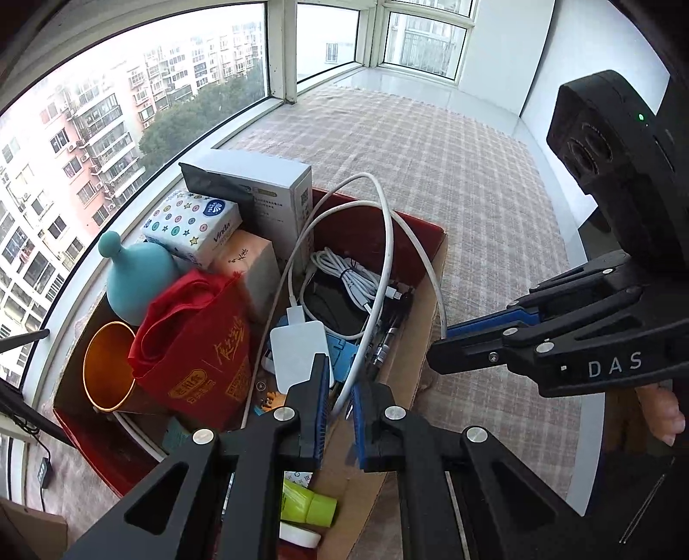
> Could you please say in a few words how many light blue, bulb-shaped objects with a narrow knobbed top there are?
Just one
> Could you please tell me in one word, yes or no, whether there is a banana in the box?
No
> How far back from the lens is the green tube at column 308, row 504?
The depth is 14.9 centimeters.
> Along the viewing direction, how far away is point column 519, row 296?
It's 28.4 centimeters away.
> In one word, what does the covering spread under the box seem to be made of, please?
Fabric
